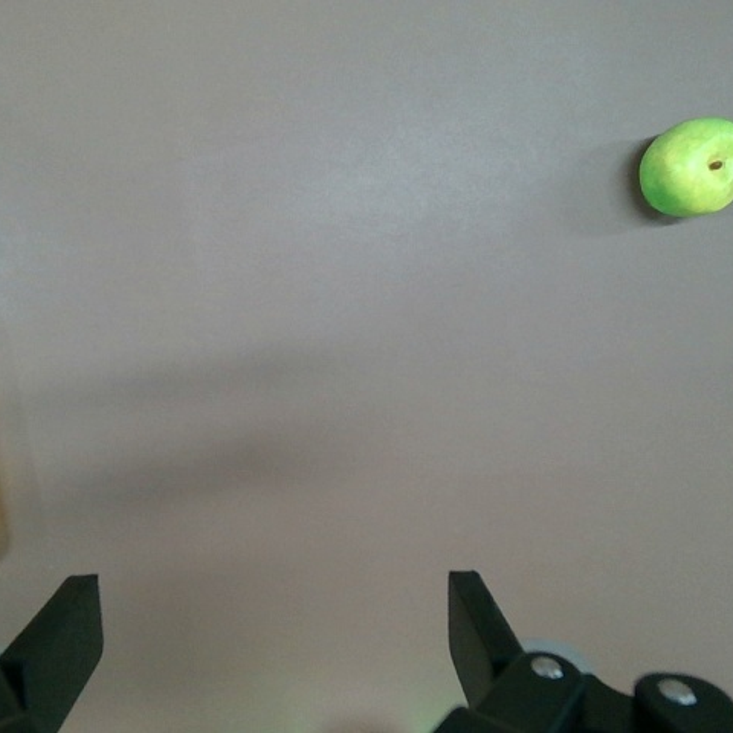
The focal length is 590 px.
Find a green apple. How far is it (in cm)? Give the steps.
Position in the image: (698, 165)
Edge pixels: (688, 121), (706, 214)
Span in the image = sqrt((706 - 688)^2 + (214 - 121)^2) = 95 px
Real span: about 7.9 cm
Depth = focal length * real span / span in the image = 590 * 7.9 / 95 = 49.1 cm
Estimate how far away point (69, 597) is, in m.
0.135
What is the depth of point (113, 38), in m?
0.536
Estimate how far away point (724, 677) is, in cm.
63.8
